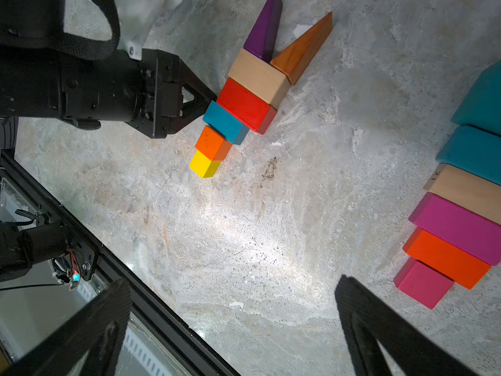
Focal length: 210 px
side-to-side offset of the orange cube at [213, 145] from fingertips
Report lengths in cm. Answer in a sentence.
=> In the left-right direction, the orange cube at [213, 145] is displaced from the claw by 2.1 cm left.
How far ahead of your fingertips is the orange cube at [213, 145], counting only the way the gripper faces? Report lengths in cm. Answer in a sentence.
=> Measured along the approach axis, the fingertips are short of the orange cube at [213, 145] by 17.9 cm.
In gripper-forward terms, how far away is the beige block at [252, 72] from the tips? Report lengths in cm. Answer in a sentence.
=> Along the tool axis, the beige block at [252, 72] sits beyond the tool tip by 18.6 cm.
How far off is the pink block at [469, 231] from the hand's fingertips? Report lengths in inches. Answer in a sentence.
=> From the fingertips, the distance to the pink block at [469, 231] comes to 8.2 in.
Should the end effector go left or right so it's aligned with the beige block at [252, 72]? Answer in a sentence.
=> Aligning the TCP with the beige block at [252, 72] requires a shift to the right.
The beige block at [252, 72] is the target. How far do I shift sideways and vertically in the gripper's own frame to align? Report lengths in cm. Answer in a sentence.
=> Aligning the claw with the beige block at [252, 72] in the tool frame takes 2.2 cm right and 8.8 cm up.
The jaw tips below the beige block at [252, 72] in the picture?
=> Yes.
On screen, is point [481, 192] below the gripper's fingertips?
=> No.
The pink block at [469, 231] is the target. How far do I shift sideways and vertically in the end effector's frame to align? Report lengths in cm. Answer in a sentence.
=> The sideways and vertical offset from the gripper's axis to the pink block at [469, 231] is 19.4 cm right and 2.0 cm down.
